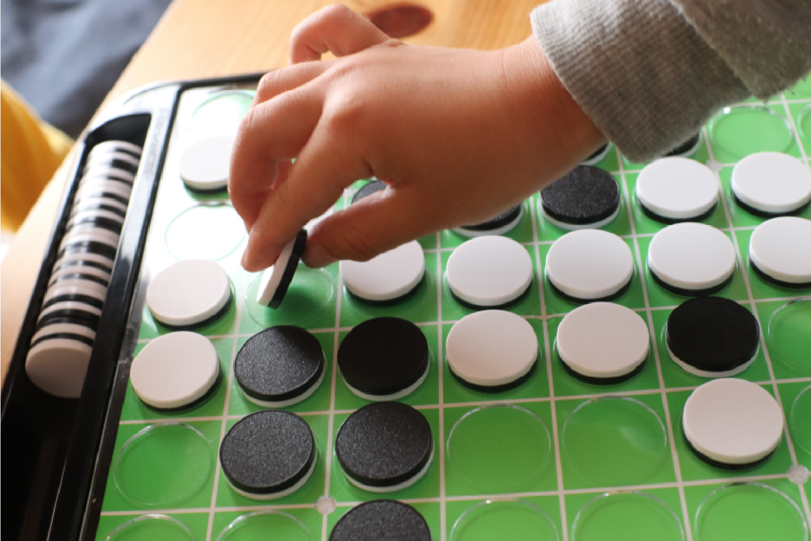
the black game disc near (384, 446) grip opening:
3 centimetres
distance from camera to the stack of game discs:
49 centimetres
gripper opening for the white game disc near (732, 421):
3 centimetres
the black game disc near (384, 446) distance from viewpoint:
41 centimetres
